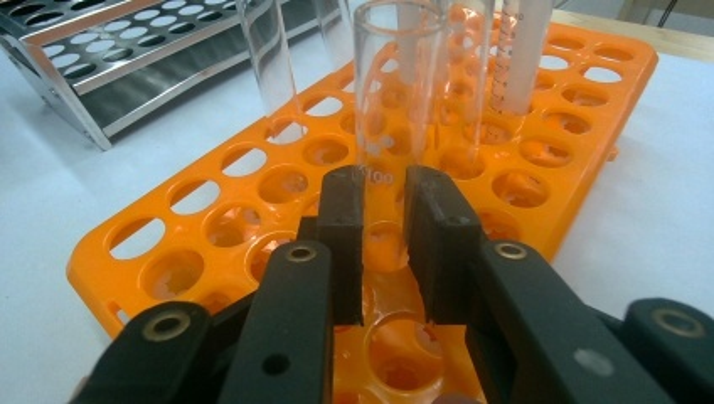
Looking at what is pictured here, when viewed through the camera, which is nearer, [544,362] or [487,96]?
[544,362]

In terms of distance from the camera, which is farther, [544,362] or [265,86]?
[265,86]

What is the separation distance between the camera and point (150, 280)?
0.353 ft

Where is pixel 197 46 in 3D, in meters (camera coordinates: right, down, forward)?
(-0.112, -0.110, 0.257)

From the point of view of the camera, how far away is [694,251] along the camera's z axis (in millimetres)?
156

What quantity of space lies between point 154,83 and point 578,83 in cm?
24.9

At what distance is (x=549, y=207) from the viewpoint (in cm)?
11.4

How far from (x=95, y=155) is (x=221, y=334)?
0.739 ft

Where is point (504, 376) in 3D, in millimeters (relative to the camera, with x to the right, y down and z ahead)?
(26, 31, 64)

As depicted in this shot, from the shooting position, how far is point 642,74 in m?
0.163

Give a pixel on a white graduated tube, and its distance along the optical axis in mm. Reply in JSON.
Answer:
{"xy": [526, 51], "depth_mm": 131}

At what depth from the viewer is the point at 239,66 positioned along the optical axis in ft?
0.972

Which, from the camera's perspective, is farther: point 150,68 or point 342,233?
point 150,68

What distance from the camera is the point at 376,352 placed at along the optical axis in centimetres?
8.2

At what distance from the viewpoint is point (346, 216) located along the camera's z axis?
0.257ft

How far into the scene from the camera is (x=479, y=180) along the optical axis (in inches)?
4.90

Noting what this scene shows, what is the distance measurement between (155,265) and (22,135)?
232mm

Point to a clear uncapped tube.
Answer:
(396, 93)

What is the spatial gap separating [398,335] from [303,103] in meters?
0.115
